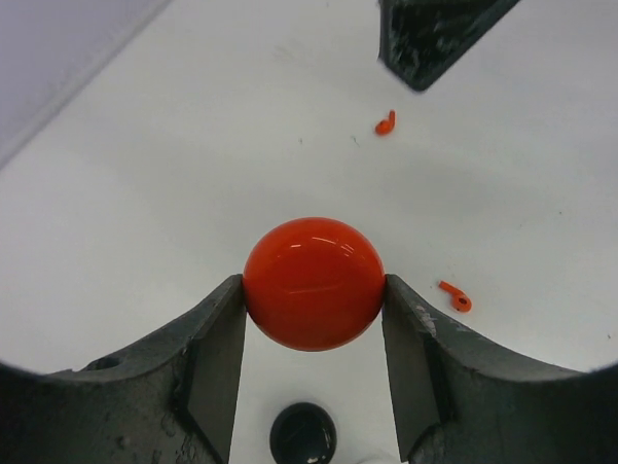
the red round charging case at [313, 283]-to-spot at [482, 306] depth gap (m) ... 0.18
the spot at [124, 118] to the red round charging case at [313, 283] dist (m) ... 0.47
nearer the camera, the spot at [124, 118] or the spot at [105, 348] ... spot at [105, 348]
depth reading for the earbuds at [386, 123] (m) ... 0.40
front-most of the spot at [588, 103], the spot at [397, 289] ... spot at [397, 289]
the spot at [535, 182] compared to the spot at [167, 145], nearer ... spot at [535, 182]
